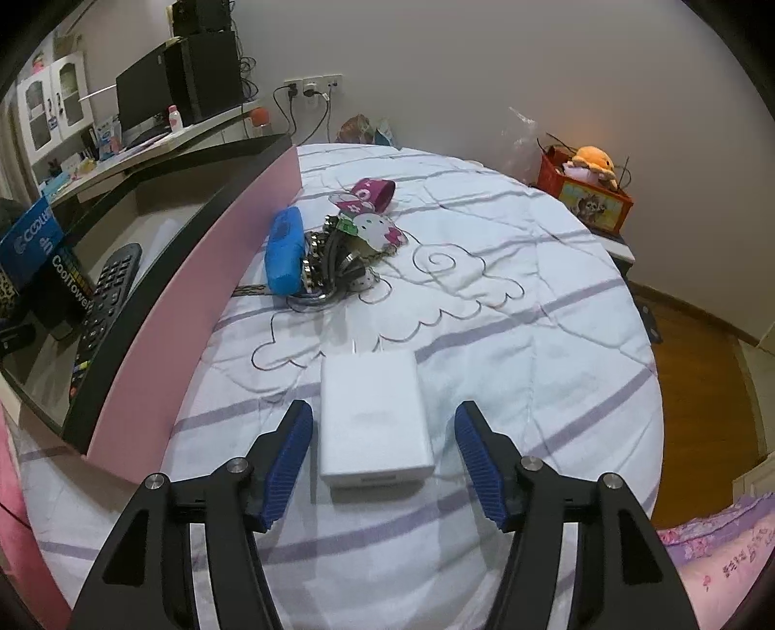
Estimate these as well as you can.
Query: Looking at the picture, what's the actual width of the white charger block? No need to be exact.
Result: 4 cm
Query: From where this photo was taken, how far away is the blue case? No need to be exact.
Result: 17 cm
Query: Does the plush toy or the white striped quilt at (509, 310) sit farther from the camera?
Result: the plush toy
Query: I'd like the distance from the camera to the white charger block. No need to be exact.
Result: 10 cm
